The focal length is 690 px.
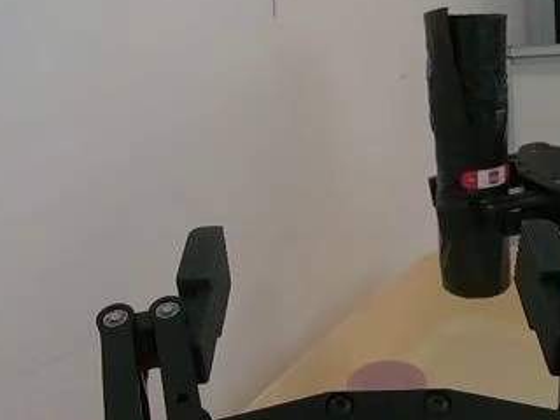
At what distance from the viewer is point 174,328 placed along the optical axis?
15.5 cm

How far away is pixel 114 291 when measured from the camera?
1.193 feet

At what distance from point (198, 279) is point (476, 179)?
244 mm

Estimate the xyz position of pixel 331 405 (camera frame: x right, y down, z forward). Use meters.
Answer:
(0.009, 0.034, 0.123)

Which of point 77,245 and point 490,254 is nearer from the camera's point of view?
point 77,245

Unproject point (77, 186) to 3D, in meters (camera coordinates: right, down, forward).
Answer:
(-0.095, -0.012, 0.339)

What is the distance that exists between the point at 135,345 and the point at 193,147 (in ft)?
0.836

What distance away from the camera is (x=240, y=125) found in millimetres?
432

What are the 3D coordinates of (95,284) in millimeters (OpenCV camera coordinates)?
(-90, 36, 353)

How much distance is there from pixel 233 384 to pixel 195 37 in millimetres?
217

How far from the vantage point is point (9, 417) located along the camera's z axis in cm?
32.0

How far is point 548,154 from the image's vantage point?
38.5 centimetres

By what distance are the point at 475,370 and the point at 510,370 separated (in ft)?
0.097

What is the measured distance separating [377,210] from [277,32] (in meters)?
0.199

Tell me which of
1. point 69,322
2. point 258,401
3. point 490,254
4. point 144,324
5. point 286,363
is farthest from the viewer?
point 286,363

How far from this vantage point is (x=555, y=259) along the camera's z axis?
0.155m

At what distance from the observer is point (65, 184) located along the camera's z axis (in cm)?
33.3

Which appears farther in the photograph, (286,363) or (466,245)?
(286,363)

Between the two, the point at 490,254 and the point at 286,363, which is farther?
the point at 286,363

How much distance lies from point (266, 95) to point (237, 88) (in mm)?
31

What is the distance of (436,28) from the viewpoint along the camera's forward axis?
0.348 meters

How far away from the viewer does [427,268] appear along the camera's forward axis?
0.648 meters

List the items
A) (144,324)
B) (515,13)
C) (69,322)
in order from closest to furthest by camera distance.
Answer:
(144,324), (69,322), (515,13)
